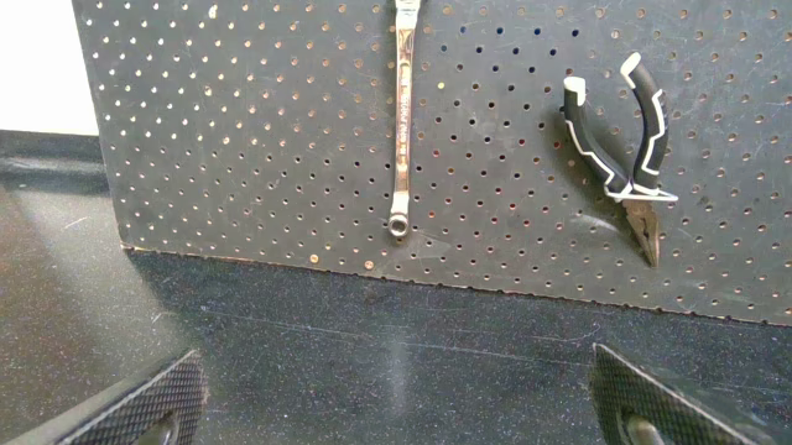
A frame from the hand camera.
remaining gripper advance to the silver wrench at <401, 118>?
around 245 mm
